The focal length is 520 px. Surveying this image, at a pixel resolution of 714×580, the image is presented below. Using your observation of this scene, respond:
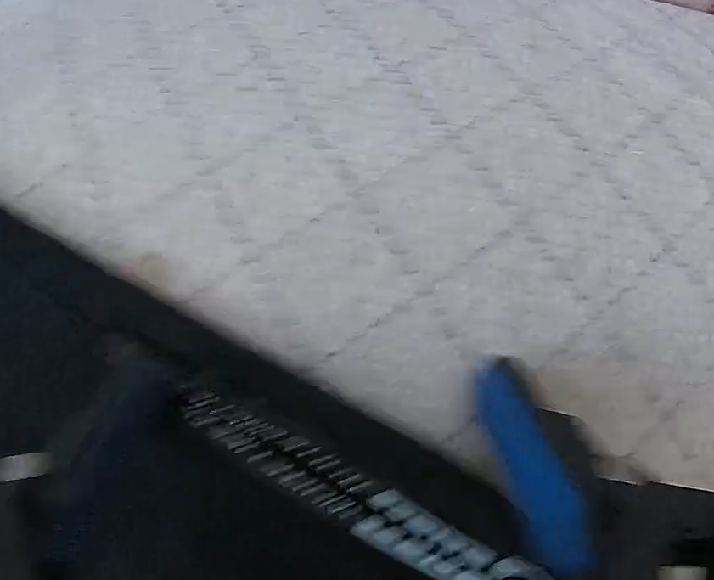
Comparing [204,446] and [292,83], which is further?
[292,83]

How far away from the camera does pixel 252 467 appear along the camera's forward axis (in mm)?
88

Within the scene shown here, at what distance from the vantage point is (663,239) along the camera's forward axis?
105 millimetres

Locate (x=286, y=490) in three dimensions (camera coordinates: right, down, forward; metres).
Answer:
(-0.012, 0.035, 0.086)

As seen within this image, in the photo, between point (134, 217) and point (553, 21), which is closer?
point (134, 217)

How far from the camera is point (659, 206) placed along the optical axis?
0.11m

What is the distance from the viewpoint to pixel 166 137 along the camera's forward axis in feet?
0.41

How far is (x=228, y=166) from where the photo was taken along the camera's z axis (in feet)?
0.39

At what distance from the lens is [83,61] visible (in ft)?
0.46

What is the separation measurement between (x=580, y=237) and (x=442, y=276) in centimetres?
3.3

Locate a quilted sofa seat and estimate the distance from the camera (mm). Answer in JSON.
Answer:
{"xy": [410, 112], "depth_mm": 124}

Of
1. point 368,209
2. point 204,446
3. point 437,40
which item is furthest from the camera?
point 437,40

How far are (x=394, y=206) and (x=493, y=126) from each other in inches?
1.40

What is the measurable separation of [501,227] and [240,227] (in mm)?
56

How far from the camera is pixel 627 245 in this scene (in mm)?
105

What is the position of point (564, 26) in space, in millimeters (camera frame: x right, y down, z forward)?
(68, -80, 141)

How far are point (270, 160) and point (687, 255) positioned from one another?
0.330 ft

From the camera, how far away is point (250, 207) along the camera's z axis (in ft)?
0.37
